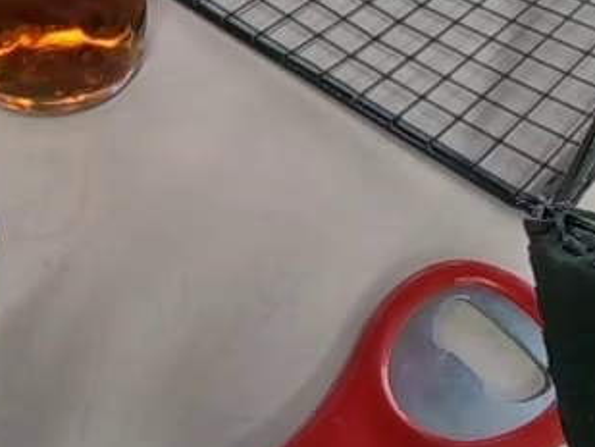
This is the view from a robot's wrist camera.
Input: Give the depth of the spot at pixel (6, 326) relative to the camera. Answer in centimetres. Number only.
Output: 16.3
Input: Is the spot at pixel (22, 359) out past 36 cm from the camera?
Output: no
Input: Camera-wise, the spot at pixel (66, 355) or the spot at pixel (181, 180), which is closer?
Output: spot at pixel (66, 355)
